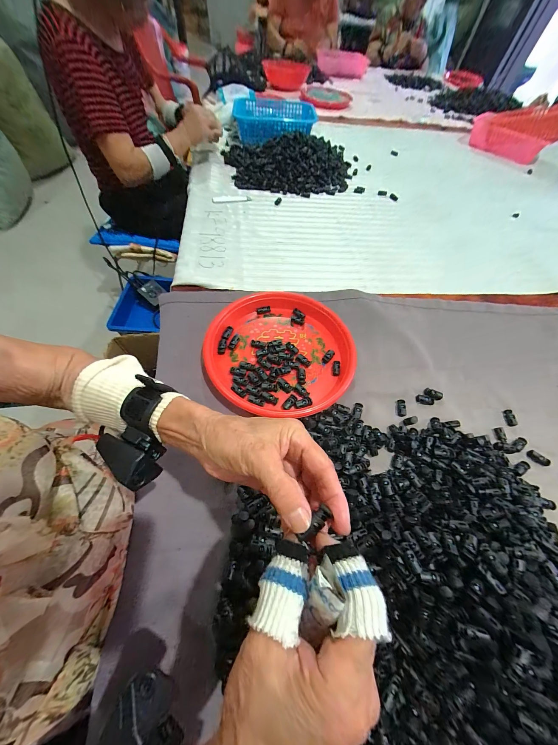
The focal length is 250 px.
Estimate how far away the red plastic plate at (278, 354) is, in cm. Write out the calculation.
Endpoints: (201, 354), (357, 354)
Real span ≈ 27.5 cm
Apparent span = 357 - 201 = 156 px
Depth = focal length × real span / apparent span = 250 × 27.5 / 156 = 44.1 cm
